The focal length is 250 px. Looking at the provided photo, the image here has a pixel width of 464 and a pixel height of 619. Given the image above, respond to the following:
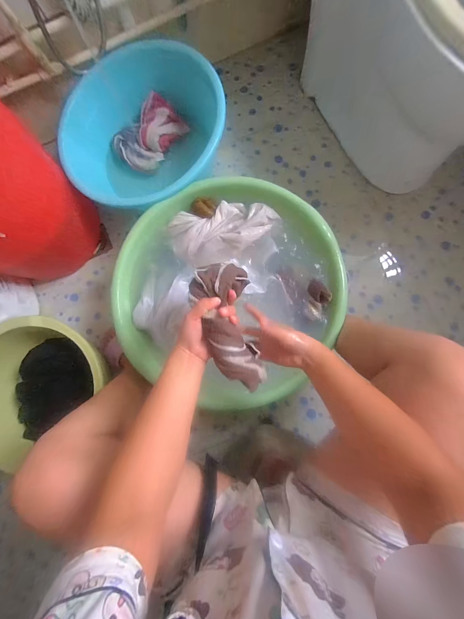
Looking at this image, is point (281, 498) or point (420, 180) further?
point (420, 180)

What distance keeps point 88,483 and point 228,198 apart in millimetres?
654

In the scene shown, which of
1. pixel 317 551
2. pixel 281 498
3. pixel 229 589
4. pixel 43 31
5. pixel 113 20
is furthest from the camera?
pixel 113 20

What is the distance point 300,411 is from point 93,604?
64.0 cm

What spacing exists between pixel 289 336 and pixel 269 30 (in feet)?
3.41

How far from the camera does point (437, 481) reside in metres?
0.25

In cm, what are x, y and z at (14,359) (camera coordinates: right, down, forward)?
(-70.8, 16.2, 81.2)

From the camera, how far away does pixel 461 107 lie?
688 millimetres

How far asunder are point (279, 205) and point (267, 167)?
276 millimetres

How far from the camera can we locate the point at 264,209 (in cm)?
63.8

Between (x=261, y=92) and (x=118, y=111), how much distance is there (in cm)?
54.1

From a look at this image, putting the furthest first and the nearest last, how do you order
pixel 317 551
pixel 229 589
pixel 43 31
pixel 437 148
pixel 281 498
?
1. pixel 437 148
2. pixel 43 31
3. pixel 281 498
4. pixel 317 551
5. pixel 229 589

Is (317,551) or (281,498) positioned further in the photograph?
(281,498)

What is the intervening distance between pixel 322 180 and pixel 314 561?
0.92 m

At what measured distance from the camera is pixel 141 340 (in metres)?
0.63

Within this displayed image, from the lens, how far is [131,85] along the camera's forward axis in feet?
2.45

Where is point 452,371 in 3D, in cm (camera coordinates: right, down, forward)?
(29.9, 8.4, 33.8)

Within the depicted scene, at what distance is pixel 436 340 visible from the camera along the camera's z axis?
0.38 metres

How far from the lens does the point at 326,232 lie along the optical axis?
60.1 centimetres

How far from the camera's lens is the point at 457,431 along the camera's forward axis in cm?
31.7

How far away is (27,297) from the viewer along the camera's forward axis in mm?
816

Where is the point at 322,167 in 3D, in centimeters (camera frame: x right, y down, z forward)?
(30.1, -47.4, 82.9)

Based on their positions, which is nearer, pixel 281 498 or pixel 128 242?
pixel 281 498
